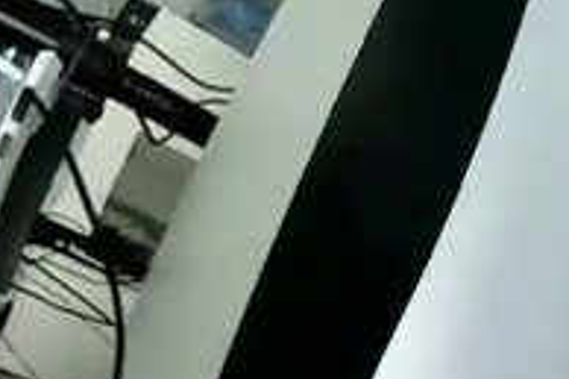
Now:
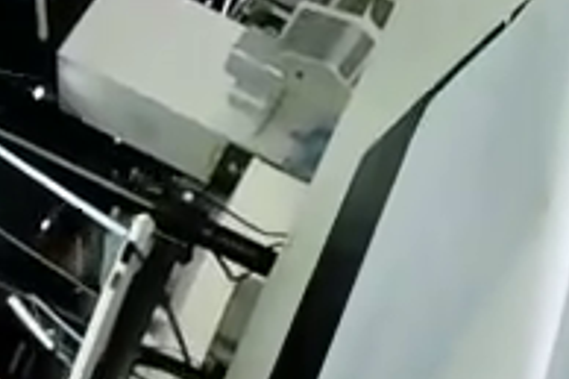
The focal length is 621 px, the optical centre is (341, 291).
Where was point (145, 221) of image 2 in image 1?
[47, 62]
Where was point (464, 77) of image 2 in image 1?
out of view
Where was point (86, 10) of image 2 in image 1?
out of view
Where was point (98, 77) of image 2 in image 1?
out of view
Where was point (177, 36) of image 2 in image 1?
out of view
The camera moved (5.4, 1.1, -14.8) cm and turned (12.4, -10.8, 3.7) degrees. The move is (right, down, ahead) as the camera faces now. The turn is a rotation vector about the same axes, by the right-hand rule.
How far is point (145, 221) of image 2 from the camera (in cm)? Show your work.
Match in image 1: (47, 62)
Lens distortion: too large to triangulate
Depth: about 52.0 cm
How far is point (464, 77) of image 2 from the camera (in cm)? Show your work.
Match in image 1: out of view, so can't triangulate
Depth: about 29.8 cm
